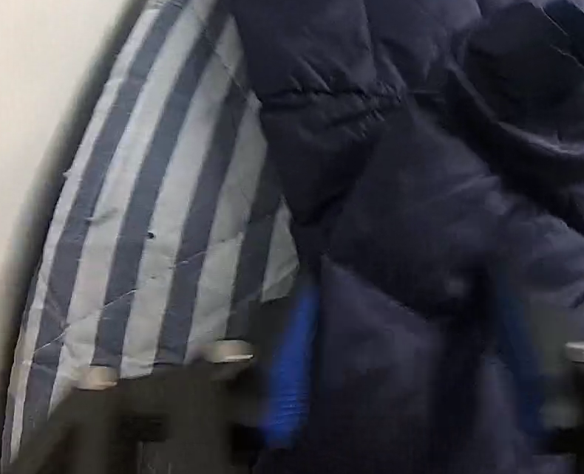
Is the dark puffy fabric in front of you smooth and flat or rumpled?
Rumpled
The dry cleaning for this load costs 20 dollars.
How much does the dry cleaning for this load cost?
The dry cleaning costs 20 dollars.
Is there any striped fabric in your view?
Yes, there is.
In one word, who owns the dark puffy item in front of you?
Unknown
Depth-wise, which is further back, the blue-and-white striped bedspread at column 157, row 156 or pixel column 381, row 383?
the blue-and-white striped bedspread at column 157, row 156
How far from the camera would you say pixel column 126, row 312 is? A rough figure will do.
14 cm
